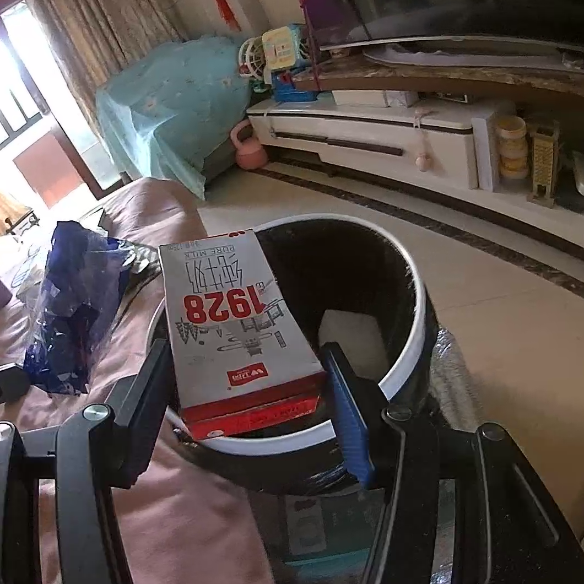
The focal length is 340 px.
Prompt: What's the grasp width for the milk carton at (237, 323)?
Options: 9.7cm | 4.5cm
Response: 4.5cm

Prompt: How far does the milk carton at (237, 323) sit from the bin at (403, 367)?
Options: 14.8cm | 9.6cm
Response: 9.6cm

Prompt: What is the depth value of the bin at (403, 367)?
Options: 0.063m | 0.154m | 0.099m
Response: 0.154m

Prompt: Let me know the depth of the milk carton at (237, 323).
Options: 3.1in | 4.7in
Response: 4.7in

